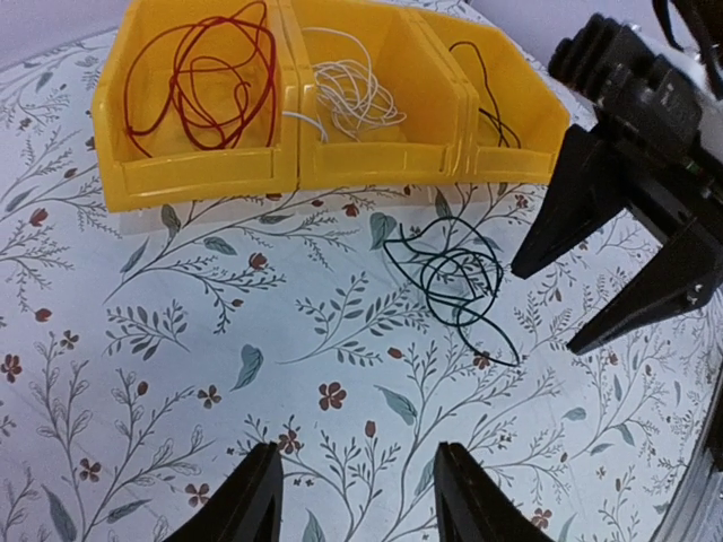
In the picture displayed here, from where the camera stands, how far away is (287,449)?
18.9 centimetres

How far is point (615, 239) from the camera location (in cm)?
35.2

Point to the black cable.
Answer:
(497, 112)

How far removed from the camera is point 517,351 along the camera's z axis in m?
0.256

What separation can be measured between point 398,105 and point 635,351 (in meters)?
0.316

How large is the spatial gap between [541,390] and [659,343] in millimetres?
184

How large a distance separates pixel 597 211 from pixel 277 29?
231 mm

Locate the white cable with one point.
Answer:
[356,96]

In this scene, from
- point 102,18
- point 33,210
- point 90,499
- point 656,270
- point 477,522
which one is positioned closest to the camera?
point 477,522

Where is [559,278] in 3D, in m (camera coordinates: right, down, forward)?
(0.173, 0.011, 0.300)

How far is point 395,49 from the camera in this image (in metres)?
0.309

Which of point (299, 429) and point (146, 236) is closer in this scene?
point (299, 429)

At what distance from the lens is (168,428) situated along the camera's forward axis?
177mm

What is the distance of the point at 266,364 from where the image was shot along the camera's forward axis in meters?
0.208

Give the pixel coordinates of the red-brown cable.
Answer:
(198,79)

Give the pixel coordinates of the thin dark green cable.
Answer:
[451, 277]

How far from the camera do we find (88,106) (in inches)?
10.03

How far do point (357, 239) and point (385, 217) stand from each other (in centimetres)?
3.1

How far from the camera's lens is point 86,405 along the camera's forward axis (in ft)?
0.547

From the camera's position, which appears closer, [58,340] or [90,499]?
[90,499]

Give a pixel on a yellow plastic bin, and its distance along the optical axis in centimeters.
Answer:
(290, 169), 22.7 centimeters

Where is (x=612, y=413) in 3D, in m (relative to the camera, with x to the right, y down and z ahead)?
(0.209, 0.122, 0.253)
